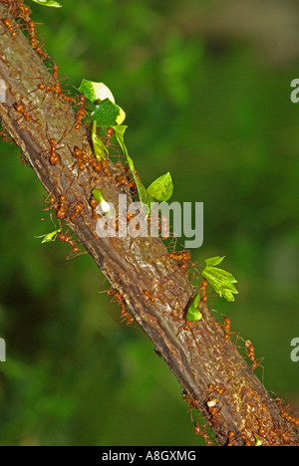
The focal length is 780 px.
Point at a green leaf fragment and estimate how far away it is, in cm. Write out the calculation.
Pixel: (132, 166)
Edge pixels: (117, 125), (149, 211)
Size in pixels = √((149 − 117)² + (211 − 125)²) = 92 px
Real size ≈ 2.5 cm
Depth = focal length × real size ÷ size in pixels = 780 × 2.5 ÷ 92 = 21.2 cm
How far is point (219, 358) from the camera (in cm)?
21.8
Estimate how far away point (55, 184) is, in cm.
20.9
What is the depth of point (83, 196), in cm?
20.9
